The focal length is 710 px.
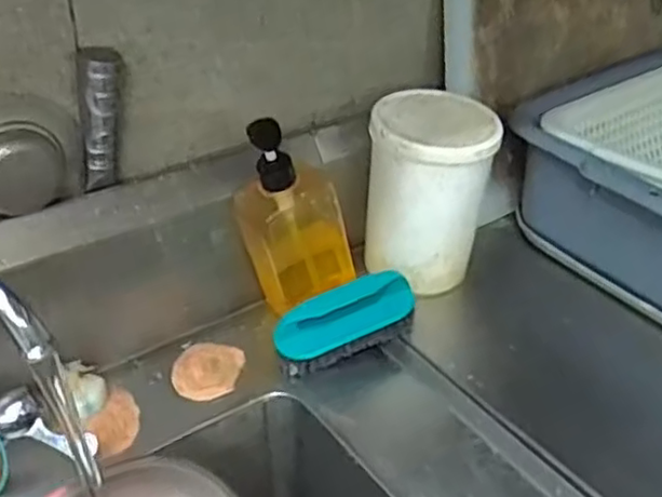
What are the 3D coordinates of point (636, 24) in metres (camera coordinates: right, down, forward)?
(0.372, -0.273, 0.869)

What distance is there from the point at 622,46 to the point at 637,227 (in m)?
0.320

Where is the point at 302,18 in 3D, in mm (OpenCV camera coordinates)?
(-25, -203, 625)

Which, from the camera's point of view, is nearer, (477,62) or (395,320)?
(395,320)

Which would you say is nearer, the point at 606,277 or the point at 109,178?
the point at 109,178

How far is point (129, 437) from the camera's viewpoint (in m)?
0.574

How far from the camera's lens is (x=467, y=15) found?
69.3 cm

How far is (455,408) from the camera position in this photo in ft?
1.996

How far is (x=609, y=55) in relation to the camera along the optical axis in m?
0.849

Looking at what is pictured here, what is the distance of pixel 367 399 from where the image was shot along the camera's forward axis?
623 millimetres

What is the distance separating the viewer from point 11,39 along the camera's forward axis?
18.84 inches

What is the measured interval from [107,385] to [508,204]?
18.92 inches

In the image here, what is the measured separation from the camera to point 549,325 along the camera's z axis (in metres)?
0.778

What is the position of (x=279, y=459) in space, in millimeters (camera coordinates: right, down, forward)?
(-49, 198, 671)

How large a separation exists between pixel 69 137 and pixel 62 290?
4.88 inches

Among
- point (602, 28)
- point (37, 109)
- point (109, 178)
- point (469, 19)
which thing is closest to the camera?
point (37, 109)

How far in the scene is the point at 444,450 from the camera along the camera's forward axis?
0.578m

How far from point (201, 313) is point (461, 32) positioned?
14.69 inches

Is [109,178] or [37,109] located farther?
[109,178]

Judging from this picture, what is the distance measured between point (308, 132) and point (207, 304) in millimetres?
185

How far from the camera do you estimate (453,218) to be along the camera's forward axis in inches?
25.80

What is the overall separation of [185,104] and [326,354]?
251 mm

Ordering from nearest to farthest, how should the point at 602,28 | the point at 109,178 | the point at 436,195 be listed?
the point at 109,178, the point at 436,195, the point at 602,28
